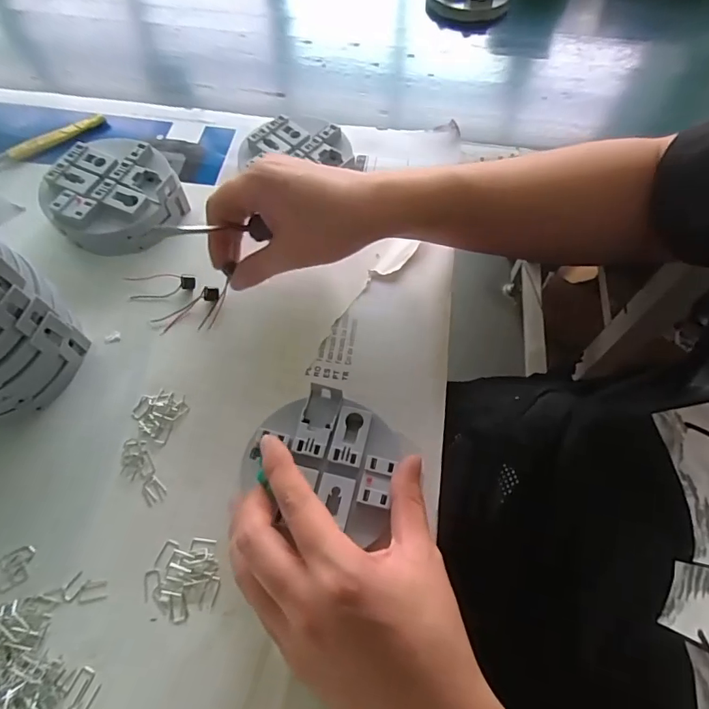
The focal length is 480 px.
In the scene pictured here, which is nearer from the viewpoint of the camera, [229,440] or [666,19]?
[229,440]

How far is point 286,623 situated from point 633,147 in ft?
1.259

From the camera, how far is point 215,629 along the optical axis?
274 mm

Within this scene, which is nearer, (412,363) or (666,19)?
(412,363)

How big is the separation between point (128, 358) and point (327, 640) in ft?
0.796

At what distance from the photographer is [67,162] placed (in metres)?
0.390

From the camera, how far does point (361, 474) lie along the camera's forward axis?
0.973ft

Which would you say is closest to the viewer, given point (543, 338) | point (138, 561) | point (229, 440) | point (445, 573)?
point (445, 573)

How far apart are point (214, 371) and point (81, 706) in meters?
0.205

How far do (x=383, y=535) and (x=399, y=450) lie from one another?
5.8 cm

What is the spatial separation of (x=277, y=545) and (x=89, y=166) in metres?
0.343

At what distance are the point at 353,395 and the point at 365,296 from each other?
8.9cm

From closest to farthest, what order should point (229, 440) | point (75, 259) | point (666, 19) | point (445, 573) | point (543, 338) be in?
point (445, 573)
point (229, 440)
point (75, 259)
point (666, 19)
point (543, 338)

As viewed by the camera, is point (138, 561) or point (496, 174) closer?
point (138, 561)

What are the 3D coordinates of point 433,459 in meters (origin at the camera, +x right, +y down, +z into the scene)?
(0.053, 0.070, 0.320)

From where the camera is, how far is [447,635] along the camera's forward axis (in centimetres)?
22.6

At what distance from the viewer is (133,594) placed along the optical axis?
281 mm

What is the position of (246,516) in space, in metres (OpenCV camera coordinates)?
(-0.056, 0.084, 0.248)

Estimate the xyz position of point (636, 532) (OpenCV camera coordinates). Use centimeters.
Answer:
(20.1, 12.6, 33.8)

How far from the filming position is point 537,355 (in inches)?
41.57

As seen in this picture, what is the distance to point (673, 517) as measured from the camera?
0.332m

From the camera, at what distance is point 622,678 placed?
0.285 meters

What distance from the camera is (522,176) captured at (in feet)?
1.085
